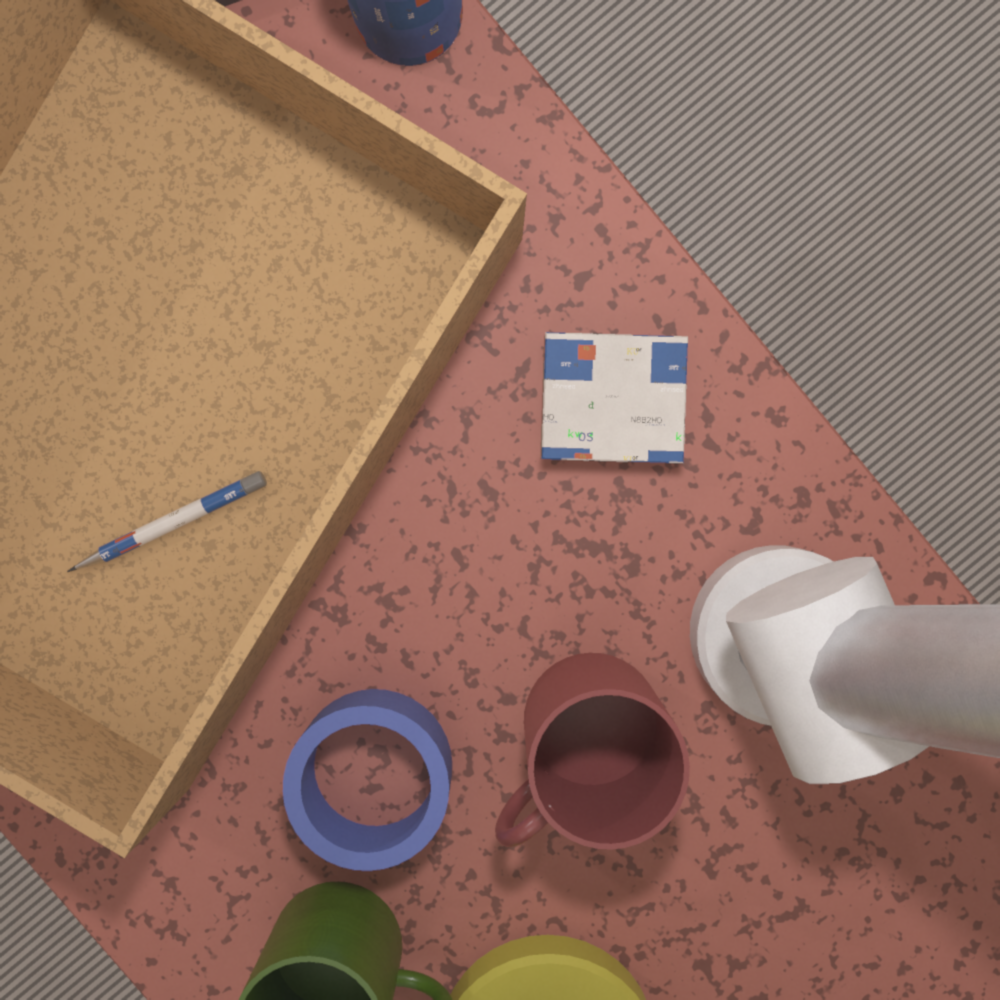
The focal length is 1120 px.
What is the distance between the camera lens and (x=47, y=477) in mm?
690

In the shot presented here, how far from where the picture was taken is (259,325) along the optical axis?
2.251 feet

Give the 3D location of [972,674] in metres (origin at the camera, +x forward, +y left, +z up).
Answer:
(0.433, -0.183, -0.068)

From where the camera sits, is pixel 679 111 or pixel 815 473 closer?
pixel 815 473

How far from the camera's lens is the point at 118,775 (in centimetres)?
64.4

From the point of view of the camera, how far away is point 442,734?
2.256 ft

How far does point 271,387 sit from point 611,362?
0.684 ft

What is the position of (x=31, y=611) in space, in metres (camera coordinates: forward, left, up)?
(0.693, 0.290, -0.069)

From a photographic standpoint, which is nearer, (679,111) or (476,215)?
(476,215)

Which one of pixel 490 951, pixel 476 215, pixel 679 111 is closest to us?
pixel 476 215

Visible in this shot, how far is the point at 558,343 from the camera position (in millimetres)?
664

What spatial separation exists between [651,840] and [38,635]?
0.403 metres

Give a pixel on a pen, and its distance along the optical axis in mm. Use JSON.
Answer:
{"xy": [174, 520], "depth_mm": 680}

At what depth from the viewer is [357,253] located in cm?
68.4

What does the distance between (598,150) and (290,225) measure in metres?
0.194

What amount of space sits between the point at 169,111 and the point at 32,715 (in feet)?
1.215

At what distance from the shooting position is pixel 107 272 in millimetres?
685

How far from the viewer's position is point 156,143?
0.682m
